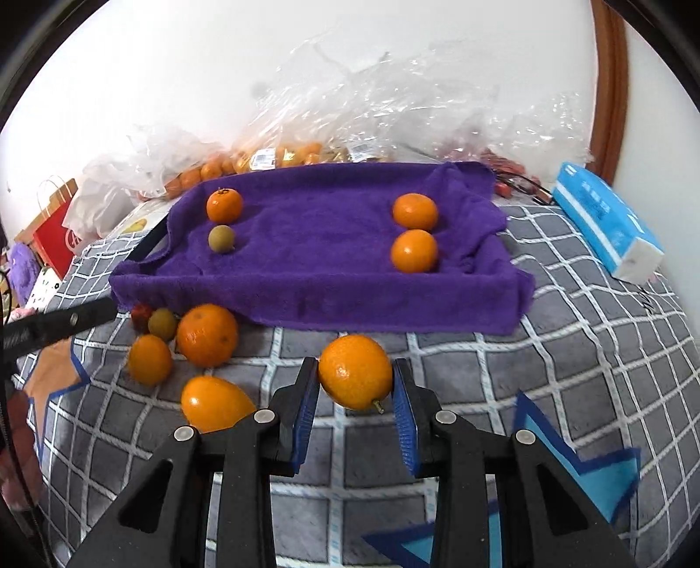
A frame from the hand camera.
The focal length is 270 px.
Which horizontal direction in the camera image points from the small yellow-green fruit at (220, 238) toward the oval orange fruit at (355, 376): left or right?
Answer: right
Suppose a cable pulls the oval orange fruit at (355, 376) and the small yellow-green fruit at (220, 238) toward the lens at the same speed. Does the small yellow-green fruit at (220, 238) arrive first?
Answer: no
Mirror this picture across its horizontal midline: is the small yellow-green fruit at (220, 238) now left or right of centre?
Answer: left
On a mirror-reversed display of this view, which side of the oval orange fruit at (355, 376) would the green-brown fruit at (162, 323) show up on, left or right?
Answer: right
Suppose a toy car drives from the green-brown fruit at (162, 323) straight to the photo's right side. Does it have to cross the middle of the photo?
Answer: yes
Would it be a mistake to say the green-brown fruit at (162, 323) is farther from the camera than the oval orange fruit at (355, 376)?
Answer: no
